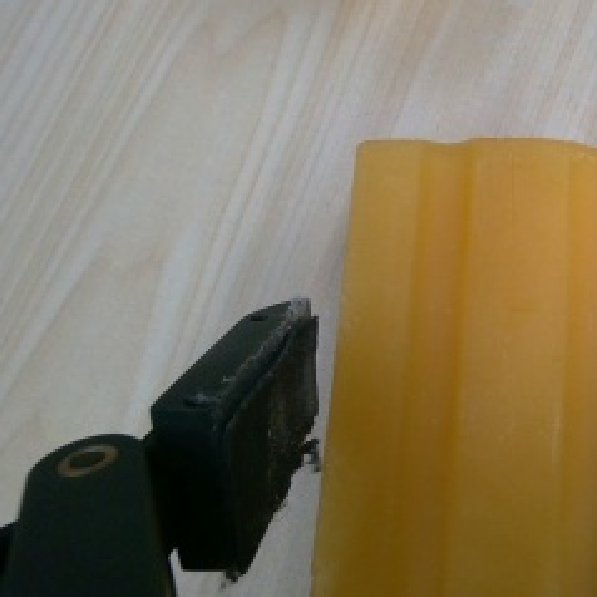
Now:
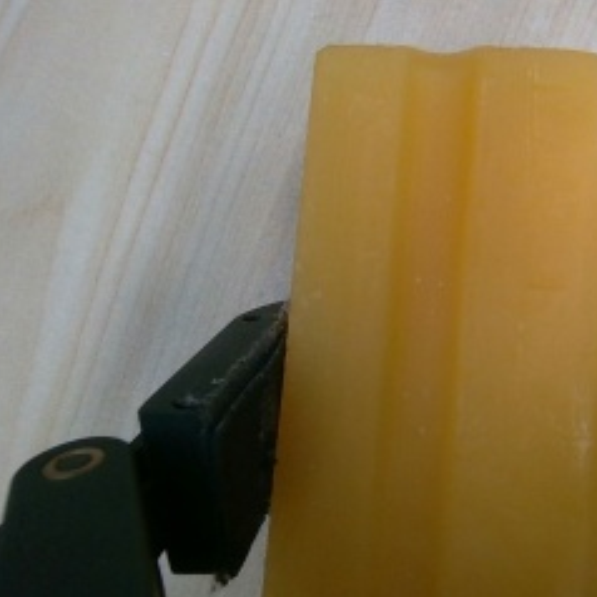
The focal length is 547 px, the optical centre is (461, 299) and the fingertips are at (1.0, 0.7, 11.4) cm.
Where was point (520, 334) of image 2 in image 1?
[505, 345]
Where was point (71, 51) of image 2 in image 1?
[172, 147]
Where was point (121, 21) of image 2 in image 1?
[210, 123]
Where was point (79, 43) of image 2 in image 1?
[178, 141]
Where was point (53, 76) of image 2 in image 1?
[159, 166]
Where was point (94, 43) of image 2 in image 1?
[189, 141]
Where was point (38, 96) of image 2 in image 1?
[147, 181]
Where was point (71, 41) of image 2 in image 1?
[173, 140]
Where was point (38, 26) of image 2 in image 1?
[150, 130]
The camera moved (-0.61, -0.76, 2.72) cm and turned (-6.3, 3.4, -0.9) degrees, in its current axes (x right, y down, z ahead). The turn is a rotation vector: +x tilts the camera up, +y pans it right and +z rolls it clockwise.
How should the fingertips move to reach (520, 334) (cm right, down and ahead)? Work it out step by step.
In image 1: (505, 345)
Lens distortion: small
Without the rotation = (505, 345) rotated by (6.3, -3.4, 0.9) degrees = (472, 285)
Shift in y = 285 - 334 = -49 px
Pixels from centre = 285 - 299 = -14 px
Depth = (focal length · move down - pixels from centre · move ahead) / shift = (547 · (-0.76) - (-14) · 2.72) / (-49) = (-415.72 - (-38.08)) / (-49) = -377.64 / (-49) = 7.7 cm
Right of the camera = (x - centre x) · depth / focal length = (520 - 461) · 7.7 / 547 = 0.8 cm
Down from the camera = (y - centre y) · depth / focal length = (334 - 299) · 7.7 / 547 = 0.5 cm
Offset = (right, down, depth) - fingertips = (0.8, 0.5, 7.7) - (1.0, 0.7, 11.4) = (-0.2, -0.2, -3.7) cm
If I closed now, would that point be between the fingertips? maybe
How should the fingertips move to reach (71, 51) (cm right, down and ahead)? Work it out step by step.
In image 1: (172, 147)
Lens distortion: small
Without the rotation = (172, 147) rotated by (6.3, -3.4, 0.9) degrees = (120, 68)
Shift in x = 120 - 71 = 49 px
Pixels from centre = 120 - 461 = -341 px
Depth = (focal length · move right - pixels from centre · move ahead) / shift = (547 · (-0.61) - (-341) · 2.72) / 49 = (-333.67 - (-927.52)) / 49 = 593.85 / 49 = 12.1 cm
Right of the camera ≈ -8.8 cm
Down from the camera ≈ -5.6 cm
Offset = (right, down, depth) - fingertips = (-8.8, -5.6, 12.1) - (1.0, 0.7, 11.4) = (-9.8, -6.3, 0.7) cm
If I closed now, would that point be between the fingertips? no
